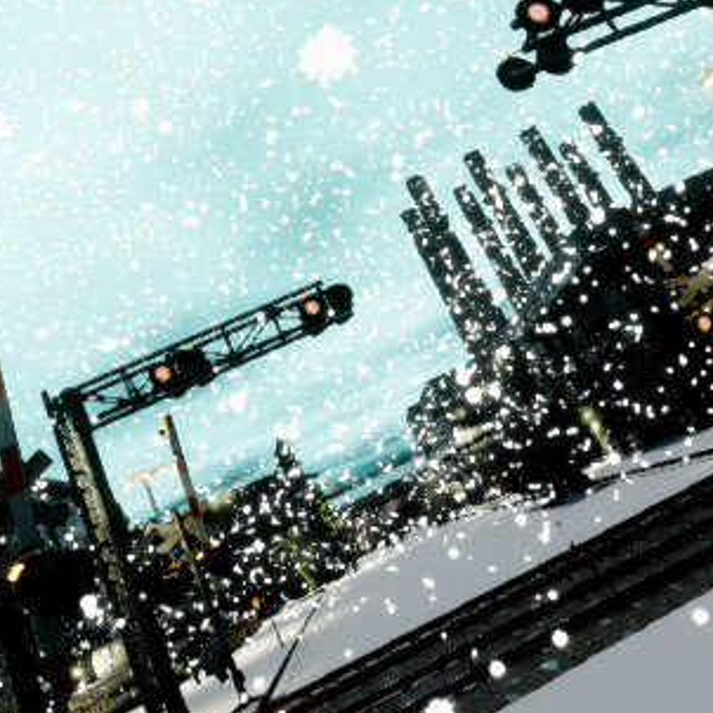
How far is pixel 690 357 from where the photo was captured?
3513 cm

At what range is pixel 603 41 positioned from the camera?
12.3 metres

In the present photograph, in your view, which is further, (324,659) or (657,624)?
(324,659)

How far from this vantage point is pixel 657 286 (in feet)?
117

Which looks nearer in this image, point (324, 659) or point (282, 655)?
point (324, 659)

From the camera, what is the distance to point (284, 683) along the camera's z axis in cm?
2201

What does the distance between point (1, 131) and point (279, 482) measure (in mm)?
77906

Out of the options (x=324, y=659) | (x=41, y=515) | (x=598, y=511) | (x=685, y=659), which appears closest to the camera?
(x=685, y=659)

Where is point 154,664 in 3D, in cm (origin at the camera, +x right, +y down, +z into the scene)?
(-465, 696, 1834)

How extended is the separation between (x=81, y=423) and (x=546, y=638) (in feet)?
41.9

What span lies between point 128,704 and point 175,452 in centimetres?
2521

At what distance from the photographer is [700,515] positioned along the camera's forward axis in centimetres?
1559

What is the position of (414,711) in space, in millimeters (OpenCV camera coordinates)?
(793, 4753, 10889)

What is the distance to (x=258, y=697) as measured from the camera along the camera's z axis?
64.1ft

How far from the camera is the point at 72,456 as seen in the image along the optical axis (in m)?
19.7

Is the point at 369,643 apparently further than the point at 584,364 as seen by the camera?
No

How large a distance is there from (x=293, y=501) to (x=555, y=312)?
4683cm

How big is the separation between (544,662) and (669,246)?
3022 cm

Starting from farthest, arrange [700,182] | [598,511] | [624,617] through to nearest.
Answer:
[700,182]
[598,511]
[624,617]

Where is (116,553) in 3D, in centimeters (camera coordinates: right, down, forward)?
(-577, 462, 1889)

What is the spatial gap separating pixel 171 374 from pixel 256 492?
201 ft

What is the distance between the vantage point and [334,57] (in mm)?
1948

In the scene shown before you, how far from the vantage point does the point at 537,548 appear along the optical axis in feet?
79.7
